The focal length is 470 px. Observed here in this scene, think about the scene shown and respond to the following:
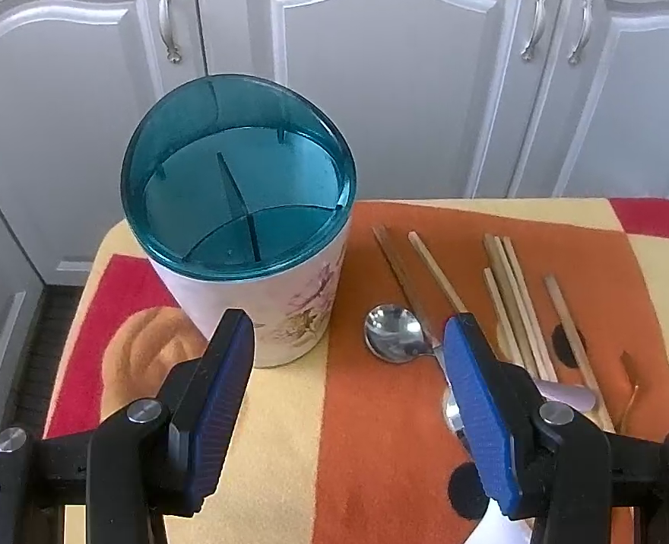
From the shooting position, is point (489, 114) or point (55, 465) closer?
point (55, 465)

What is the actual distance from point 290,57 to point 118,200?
374 mm

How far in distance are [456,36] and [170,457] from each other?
56.0 cm

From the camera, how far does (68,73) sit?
0.504 meters

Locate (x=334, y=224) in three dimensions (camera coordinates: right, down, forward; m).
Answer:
(0.000, -0.022, 0.218)

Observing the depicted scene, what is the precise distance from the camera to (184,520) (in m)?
0.233

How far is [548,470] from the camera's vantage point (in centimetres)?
7.2

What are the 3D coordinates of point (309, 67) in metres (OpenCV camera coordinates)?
(-0.031, -0.248, 0.534)

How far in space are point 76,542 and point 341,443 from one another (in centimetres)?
17.7

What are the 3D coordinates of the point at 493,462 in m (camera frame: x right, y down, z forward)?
(0.030, 0.037, 0.082)

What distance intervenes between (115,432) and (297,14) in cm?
51.4

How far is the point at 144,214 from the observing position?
220 millimetres

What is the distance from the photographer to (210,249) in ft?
0.769

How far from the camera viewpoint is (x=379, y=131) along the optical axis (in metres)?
0.615

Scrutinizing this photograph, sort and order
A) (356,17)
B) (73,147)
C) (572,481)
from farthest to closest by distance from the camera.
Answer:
(73,147) > (356,17) > (572,481)

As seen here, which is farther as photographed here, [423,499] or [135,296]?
[135,296]

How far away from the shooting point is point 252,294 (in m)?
0.213

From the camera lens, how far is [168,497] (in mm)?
71

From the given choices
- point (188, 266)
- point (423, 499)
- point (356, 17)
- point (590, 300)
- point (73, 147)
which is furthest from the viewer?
point (73, 147)

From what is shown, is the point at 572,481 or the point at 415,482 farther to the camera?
the point at 415,482

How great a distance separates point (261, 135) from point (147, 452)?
0.740ft

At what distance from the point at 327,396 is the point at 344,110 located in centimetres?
41.5

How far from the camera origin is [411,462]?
25.8cm
